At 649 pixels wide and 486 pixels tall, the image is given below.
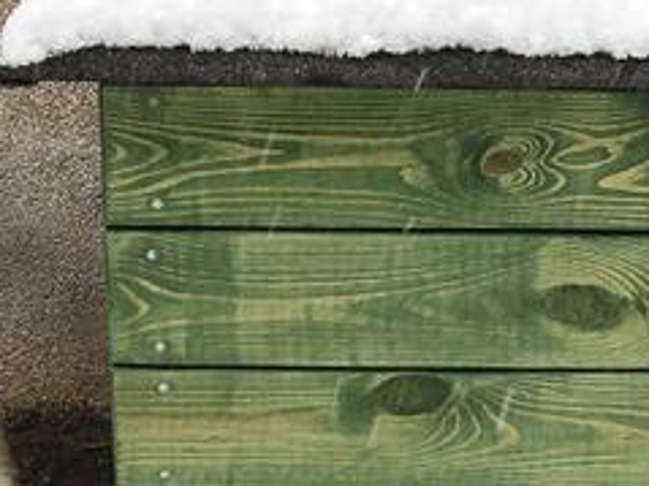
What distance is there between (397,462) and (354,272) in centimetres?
33

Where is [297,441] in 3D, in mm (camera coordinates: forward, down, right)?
(2357, 313, -42)

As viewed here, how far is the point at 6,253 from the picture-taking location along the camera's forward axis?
3.52 meters

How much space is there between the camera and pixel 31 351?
11.8 ft

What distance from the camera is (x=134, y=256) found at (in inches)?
88.9

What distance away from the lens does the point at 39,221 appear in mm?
3492

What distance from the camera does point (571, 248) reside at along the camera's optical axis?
224 cm

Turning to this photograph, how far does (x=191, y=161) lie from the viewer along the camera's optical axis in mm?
2213

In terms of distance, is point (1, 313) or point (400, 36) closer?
point (400, 36)

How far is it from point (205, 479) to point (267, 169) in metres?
0.52

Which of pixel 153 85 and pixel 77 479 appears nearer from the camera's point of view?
pixel 153 85

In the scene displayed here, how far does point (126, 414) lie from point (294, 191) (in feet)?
1.46

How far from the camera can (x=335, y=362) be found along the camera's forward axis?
2.31 m

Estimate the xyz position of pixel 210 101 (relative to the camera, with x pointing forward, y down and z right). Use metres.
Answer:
(2.18, -0.21, -0.16)

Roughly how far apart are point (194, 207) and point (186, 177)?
5cm

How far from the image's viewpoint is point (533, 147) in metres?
2.19

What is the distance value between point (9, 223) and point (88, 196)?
0.63 feet

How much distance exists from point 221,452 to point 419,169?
56 cm

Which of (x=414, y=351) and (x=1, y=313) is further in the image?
(x=1, y=313)

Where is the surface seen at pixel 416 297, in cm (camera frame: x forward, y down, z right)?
(227, 8, 14)

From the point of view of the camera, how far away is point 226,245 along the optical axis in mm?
2254
